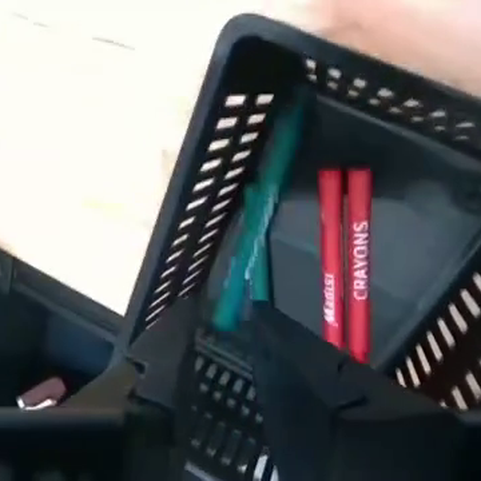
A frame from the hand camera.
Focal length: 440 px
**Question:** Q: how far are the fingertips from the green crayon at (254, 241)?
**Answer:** 6.8 cm

